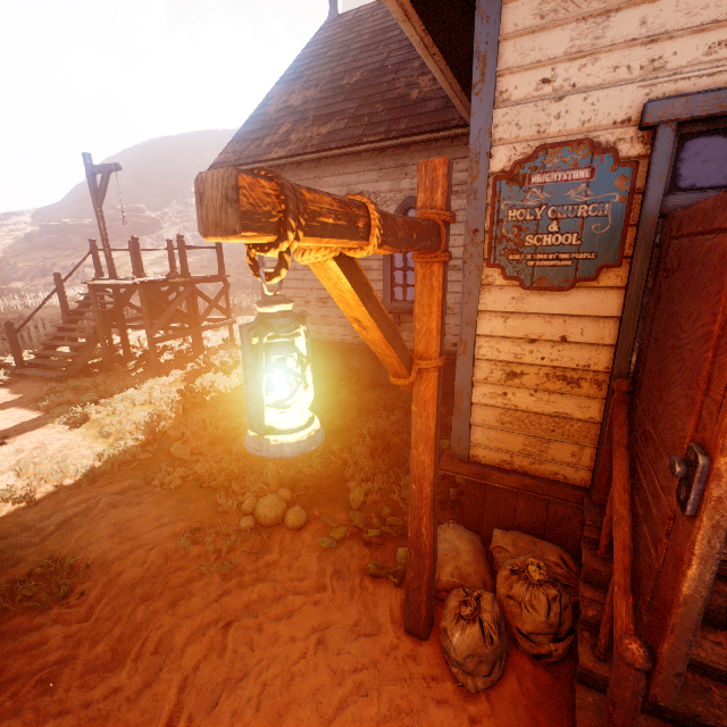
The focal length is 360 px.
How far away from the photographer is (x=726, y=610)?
87.4 inches

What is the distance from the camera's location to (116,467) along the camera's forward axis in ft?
17.4

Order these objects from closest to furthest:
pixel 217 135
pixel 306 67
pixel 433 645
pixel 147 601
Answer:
pixel 433 645 < pixel 147 601 < pixel 306 67 < pixel 217 135

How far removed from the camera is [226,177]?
30.0 inches

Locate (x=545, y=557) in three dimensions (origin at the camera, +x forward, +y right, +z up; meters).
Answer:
(3.16, 1.59, -1.68)

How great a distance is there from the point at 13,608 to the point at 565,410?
4.95 metres

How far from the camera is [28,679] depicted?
262 centimetres

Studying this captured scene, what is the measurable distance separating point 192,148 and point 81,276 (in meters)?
42.5

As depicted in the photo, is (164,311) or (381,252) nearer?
(381,252)

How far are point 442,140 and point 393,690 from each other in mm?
7571

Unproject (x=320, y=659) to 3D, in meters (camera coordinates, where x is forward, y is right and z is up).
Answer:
(2.72, -0.32, -2.22)

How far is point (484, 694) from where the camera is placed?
97.5 inches

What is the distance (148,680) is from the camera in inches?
103

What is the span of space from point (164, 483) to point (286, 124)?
7.93 m

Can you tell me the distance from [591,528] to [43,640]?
435cm

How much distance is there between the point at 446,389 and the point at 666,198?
572 centimetres

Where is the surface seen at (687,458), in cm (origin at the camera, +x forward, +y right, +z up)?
(149, 133, -39)

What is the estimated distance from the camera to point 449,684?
99.7 inches

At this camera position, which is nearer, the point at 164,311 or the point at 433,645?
the point at 433,645

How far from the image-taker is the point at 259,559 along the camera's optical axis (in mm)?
3660

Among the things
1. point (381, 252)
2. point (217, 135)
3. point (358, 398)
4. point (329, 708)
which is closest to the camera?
point (381, 252)

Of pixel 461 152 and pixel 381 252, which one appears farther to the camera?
pixel 461 152

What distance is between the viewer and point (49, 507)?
14.7ft
